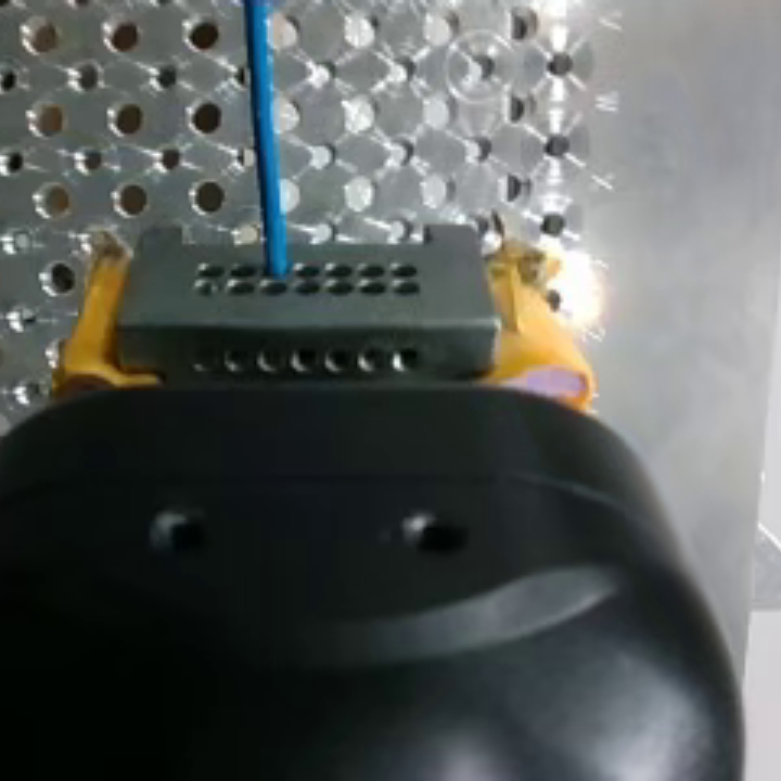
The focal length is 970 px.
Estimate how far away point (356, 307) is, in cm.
12.2
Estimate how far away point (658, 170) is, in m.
0.257
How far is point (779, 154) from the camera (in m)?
0.258
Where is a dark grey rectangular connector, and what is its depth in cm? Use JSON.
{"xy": [382, 314], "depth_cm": 12.1}
